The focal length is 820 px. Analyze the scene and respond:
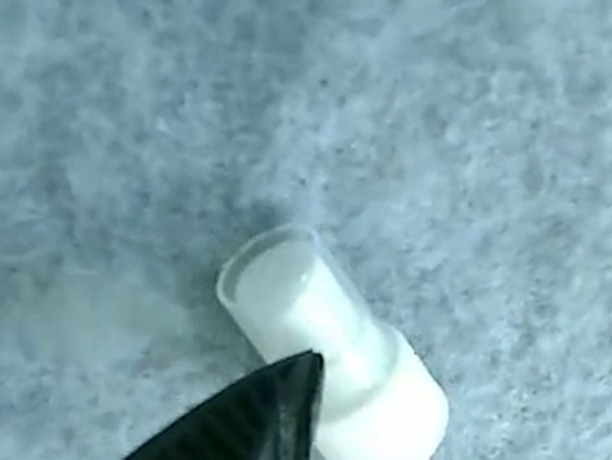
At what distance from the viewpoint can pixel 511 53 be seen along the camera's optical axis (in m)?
0.118

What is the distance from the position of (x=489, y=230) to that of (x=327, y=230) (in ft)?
0.096

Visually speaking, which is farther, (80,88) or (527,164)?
(527,164)

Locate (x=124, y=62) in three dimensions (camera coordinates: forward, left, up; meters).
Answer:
(0.102, 0.022, 0.021)

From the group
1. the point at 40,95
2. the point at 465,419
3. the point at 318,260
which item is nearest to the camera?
the point at 40,95

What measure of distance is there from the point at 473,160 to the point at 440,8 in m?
0.026

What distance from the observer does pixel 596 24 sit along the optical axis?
120 millimetres

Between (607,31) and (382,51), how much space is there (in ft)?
0.122

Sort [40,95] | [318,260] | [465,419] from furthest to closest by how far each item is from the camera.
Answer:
[465,419] > [318,260] > [40,95]

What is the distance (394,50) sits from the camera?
112 mm

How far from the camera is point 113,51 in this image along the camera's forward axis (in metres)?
0.101

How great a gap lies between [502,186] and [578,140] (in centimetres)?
1.5

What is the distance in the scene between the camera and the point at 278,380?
0.365 feet

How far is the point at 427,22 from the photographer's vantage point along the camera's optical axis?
0.111 metres

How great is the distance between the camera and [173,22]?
10.1 cm

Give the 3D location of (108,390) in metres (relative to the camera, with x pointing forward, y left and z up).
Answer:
(0.128, 0.030, -0.024)

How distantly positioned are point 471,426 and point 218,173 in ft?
0.261

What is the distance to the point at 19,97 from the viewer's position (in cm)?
10.1

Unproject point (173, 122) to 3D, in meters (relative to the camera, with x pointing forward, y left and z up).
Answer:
(0.108, 0.017, 0.014)

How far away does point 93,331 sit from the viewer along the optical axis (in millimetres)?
122

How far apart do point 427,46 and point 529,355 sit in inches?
2.76

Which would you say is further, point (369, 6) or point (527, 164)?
point (527, 164)

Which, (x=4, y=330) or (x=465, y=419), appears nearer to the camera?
(x=4, y=330)
